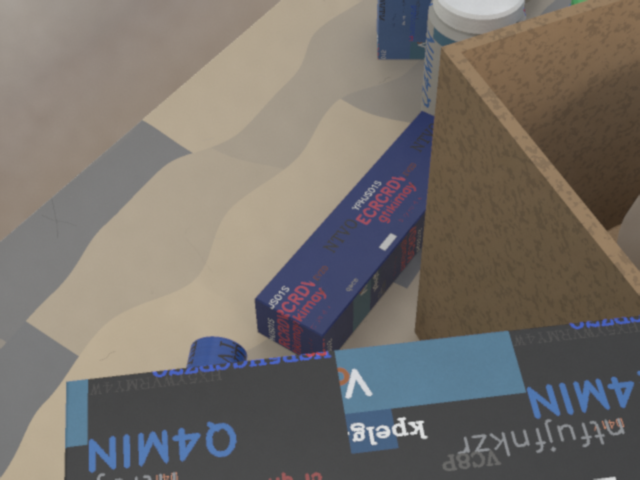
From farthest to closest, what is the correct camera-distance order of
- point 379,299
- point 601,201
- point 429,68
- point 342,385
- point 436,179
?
point 429,68 → point 379,299 → point 601,201 → point 436,179 → point 342,385

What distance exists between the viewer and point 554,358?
0.941 feet

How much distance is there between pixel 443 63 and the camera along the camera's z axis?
491 millimetres

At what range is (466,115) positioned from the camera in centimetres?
48.7

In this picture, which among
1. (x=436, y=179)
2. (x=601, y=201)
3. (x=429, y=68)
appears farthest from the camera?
(x=429, y=68)

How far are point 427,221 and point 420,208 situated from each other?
98mm

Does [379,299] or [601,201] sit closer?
[601,201]

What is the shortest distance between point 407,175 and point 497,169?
0.216 m

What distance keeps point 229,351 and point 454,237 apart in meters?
0.148

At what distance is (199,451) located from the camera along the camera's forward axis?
0.271 metres

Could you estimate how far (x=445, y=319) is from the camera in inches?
23.62

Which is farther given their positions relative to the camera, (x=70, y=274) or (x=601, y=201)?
(x=70, y=274)

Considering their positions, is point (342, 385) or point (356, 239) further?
point (356, 239)

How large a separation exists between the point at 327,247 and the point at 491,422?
15.10 inches

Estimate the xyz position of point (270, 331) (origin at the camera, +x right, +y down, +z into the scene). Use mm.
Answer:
(-29, 54, 648)

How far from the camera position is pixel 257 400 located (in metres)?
0.280

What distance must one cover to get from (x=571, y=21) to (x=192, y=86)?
0.359 m

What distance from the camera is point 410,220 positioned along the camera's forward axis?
667 millimetres

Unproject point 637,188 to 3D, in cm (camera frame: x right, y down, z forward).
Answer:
(18.3, -3.0, 63.5)

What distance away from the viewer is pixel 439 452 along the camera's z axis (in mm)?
270

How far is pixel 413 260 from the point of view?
692 mm

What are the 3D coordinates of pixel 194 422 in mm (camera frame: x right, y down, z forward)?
(-31, 46, 276)

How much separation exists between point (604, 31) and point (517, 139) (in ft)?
0.337
